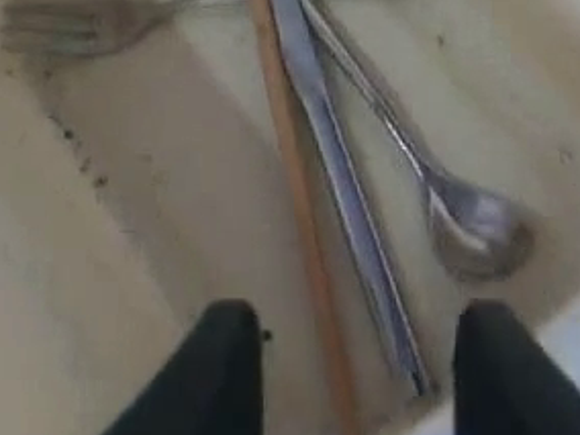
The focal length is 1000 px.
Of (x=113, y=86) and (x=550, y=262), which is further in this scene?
(x=113, y=86)

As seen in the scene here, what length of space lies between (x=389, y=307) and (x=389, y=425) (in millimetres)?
36

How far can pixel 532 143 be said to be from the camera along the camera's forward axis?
0.329 metres

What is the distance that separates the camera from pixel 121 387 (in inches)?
11.04

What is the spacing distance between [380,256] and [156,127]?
0.097 metres

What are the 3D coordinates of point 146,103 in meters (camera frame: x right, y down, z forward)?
(-0.053, -0.042, 0.368)

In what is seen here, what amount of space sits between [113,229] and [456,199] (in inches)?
4.69

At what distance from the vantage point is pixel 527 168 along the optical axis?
32.8 cm

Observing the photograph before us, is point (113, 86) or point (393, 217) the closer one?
point (393, 217)

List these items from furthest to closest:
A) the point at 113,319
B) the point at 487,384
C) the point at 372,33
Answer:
the point at 372,33
the point at 113,319
the point at 487,384

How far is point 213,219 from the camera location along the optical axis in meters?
0.350

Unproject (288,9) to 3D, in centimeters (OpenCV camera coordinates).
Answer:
(-0.1, -7.4, 35.1)

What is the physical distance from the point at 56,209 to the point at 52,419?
0.126m

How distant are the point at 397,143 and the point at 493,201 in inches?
1.55

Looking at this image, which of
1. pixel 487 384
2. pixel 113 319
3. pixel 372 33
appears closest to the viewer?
pixel 487 384

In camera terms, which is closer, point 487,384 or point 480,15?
point 487,384

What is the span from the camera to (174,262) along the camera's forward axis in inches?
13.74

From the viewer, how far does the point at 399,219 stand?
0.334 meters

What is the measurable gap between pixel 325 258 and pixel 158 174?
2.74 inches

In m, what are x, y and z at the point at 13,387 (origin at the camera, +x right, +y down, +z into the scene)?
(-0.058, 0.035, 0.223)

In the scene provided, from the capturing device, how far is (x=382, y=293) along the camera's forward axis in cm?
32.4

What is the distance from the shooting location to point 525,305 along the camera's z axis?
1.043ft

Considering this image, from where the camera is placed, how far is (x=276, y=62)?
34.6cm
